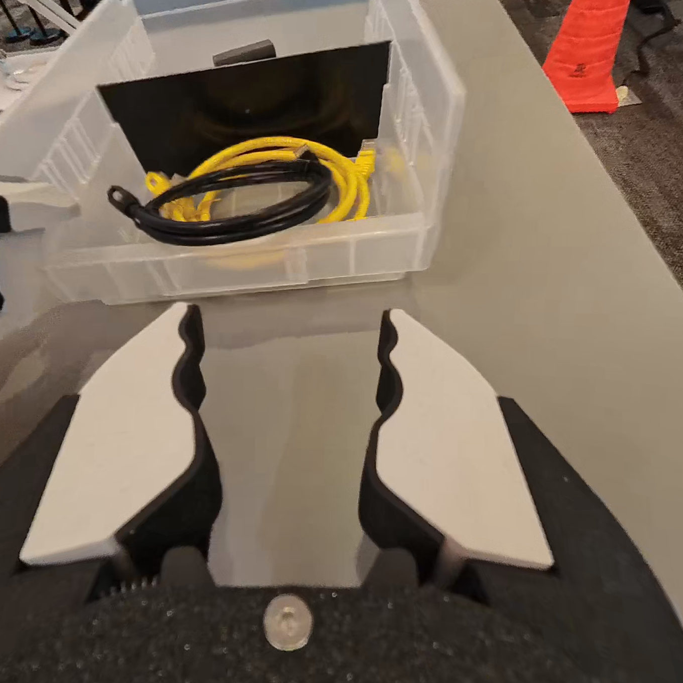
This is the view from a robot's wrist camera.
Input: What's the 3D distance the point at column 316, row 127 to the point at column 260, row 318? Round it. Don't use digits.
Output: Sixteen centimetres.
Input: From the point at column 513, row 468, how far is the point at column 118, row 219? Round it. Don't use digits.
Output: Twenty-eight centimetres.
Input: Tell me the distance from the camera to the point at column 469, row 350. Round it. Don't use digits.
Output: Twenty-one centimetres.
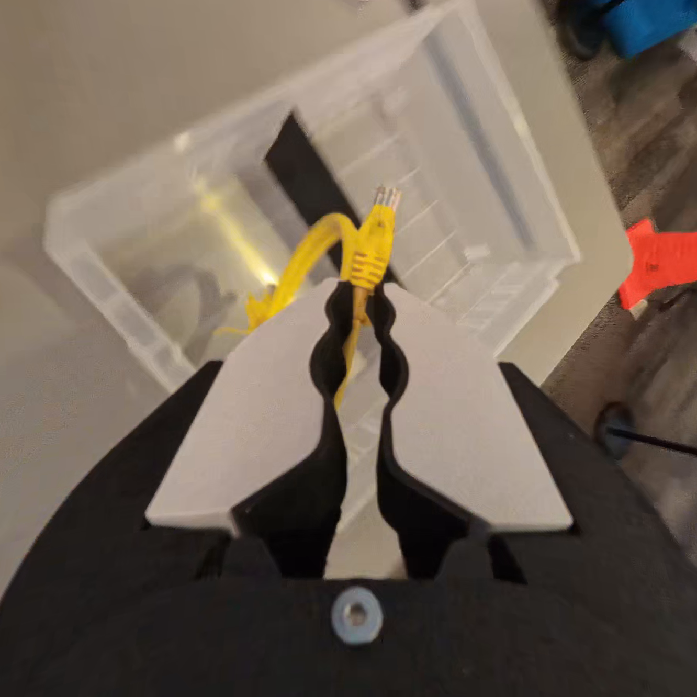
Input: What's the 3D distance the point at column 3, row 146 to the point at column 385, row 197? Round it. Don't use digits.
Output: Twenty-four centimetres.
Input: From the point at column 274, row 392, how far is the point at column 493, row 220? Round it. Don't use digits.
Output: Thirty-four centimetres.
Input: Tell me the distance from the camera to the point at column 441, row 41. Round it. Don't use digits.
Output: Twenty-eight centimetres.
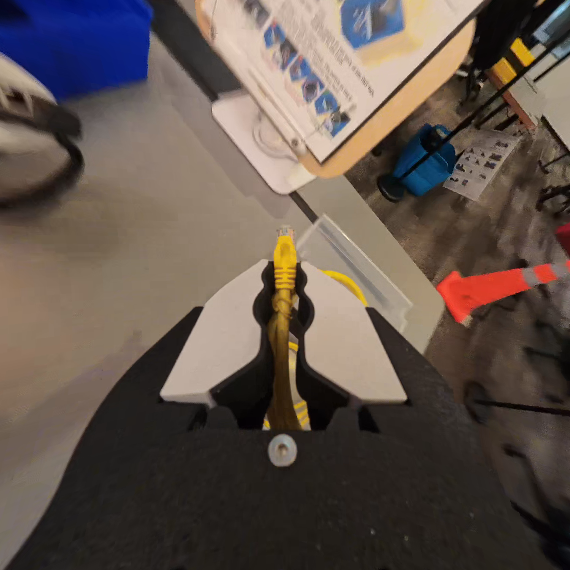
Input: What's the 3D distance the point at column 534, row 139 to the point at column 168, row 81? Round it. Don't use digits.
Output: Five hundred eighty-six centimetres.
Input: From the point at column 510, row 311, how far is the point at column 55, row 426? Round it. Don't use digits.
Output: Two hundred eighty centimetres.
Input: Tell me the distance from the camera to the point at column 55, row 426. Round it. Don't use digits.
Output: Twenty-five centimetres.
